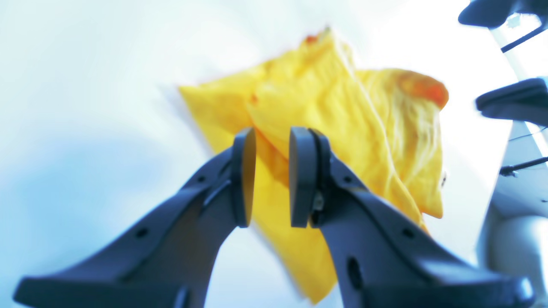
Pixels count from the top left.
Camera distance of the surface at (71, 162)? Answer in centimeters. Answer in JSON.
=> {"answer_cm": 15.6}
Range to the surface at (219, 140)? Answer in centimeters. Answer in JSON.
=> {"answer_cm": 19.9}
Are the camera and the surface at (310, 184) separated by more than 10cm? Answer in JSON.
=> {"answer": false}
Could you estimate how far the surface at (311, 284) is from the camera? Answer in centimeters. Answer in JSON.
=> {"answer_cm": 19.9}
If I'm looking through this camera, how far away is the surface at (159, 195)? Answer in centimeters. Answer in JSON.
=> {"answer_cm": 17.2}
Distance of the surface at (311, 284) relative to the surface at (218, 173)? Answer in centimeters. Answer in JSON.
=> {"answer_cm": 16.0}
